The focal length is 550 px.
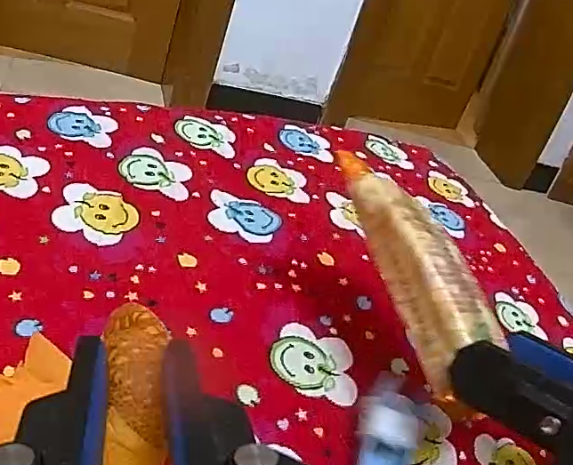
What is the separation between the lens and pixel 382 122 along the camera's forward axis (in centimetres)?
205.0

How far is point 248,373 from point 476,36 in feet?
7.146

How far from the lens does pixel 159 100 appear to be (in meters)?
1.554

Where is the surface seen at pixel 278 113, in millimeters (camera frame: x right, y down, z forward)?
(-16, -350, 1599)

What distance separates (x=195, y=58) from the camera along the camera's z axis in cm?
143.1

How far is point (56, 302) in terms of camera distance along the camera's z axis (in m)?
0.181

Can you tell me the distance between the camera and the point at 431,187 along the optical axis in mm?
377

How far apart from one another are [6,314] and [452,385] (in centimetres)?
14.8

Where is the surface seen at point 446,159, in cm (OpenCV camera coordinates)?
(61.8, -26.5, 201.3)

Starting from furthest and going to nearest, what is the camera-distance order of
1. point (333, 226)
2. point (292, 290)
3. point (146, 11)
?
point (146, 11)
point (333, 226)
point (292, 290)

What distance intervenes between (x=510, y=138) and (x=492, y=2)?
539mm

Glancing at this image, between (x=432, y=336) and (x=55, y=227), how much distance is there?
0.152 meters

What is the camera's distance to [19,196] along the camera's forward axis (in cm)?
21.6

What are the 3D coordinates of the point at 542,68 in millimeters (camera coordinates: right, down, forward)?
(1042, -609, 1919)

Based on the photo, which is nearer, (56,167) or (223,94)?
(56,167)

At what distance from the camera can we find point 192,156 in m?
0.291

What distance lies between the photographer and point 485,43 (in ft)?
6.826

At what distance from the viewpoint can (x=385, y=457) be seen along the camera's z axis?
6.71 inches

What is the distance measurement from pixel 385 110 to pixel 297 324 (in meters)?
1.926

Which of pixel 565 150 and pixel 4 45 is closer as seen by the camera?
pixel 4 45

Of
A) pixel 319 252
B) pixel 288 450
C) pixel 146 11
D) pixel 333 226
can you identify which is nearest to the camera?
pixel 288 450

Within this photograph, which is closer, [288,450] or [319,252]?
[288,450]

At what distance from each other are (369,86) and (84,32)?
1.010 meters
